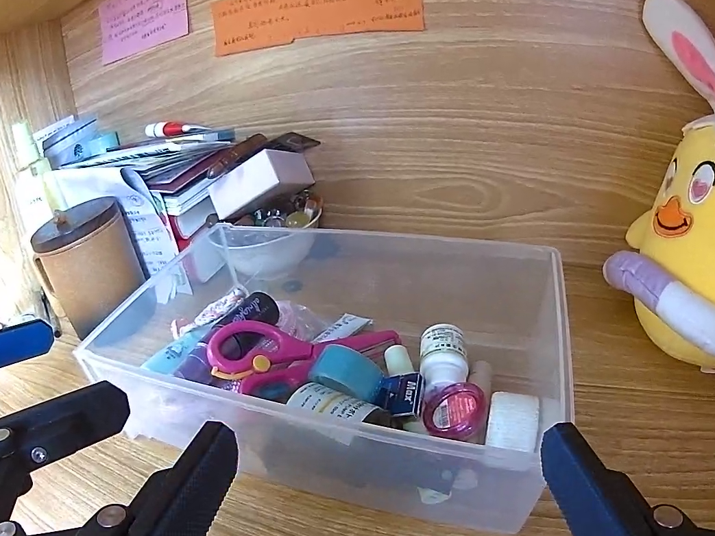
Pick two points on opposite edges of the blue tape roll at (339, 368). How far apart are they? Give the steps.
Actual size ≈ 3.7 cm
Opposite edges: (316, 359), (380, 383)
Apparent size = √((380 − 316)² + (383 − 359)²) = 68 px
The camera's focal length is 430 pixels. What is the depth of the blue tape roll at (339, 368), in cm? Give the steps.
Depth = focal length × actual size / apparent size = 430 × 3.7 / 68 = 23.4 cm
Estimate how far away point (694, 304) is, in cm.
19.1
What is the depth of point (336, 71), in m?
0.330
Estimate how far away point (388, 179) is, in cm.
37.8
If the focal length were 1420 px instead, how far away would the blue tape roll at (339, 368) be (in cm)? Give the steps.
Depth = focal length × actual size / apparent size = 1420 × 3.7 / 68 = 77.3 cm
